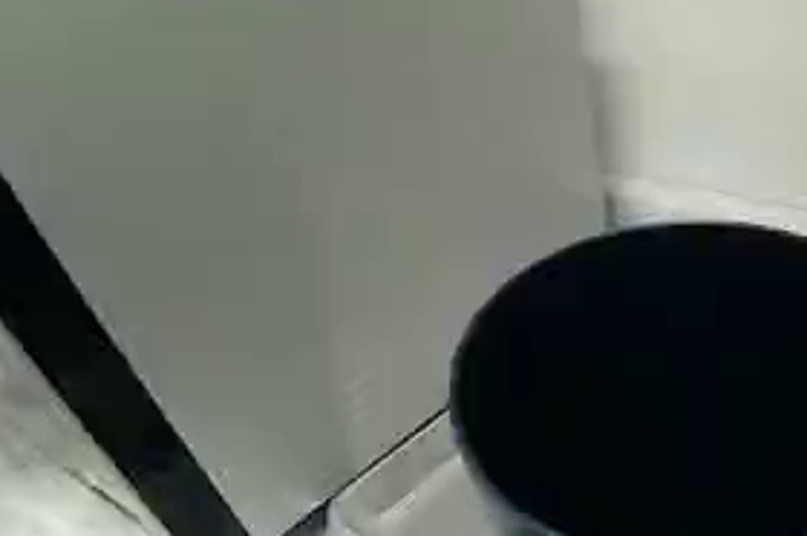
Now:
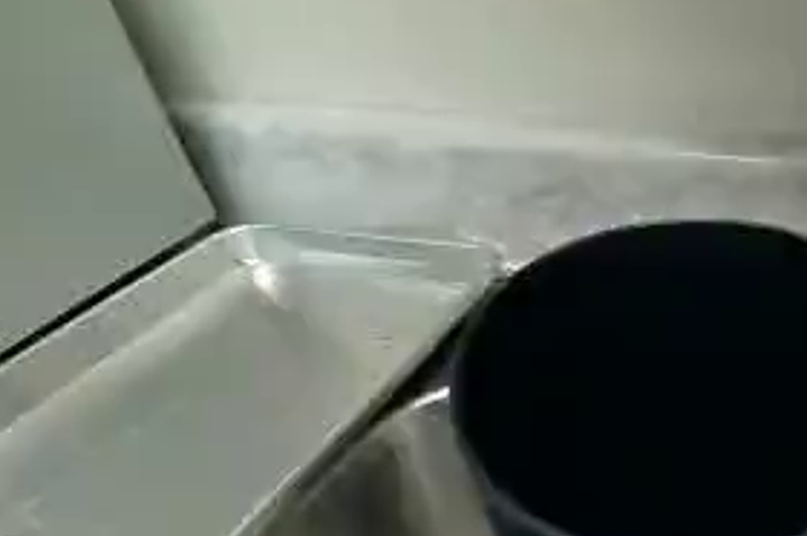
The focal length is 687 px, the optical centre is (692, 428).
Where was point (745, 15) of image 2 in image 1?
out of view
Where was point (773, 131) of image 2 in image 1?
out of view
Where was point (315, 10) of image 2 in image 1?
[745, 118]
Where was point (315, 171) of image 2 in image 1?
hidden
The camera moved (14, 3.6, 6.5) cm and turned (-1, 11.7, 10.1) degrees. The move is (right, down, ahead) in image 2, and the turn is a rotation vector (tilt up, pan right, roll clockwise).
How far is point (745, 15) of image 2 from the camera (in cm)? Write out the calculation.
Match in image 1: out of view, so can't triangulate
Depth by eye ~ 38.9 cm
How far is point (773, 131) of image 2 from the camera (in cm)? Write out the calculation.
Match in image 1: out of view, so can't triangulate
Depth by eye ~ 42.6 cm
